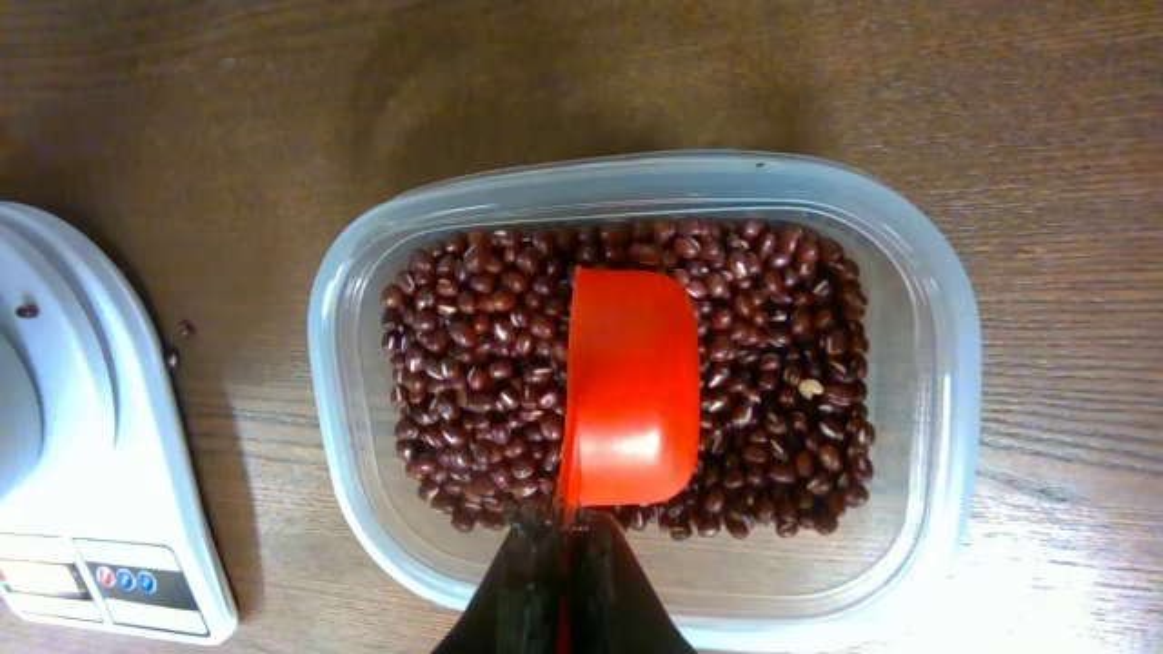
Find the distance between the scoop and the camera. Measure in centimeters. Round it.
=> The camera is separated from the scoop by 12 centimeters.
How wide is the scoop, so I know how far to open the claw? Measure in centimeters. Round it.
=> To grasp the scoop, the gripper must open about 3 centimeters.
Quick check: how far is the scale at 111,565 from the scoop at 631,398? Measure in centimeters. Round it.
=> The real-world distance between the scale at 111,565 and the scoop at 631,398 is approximately 31 centimeters.
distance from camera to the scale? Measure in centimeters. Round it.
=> The range from the camera to the scale is 29 centimeters.
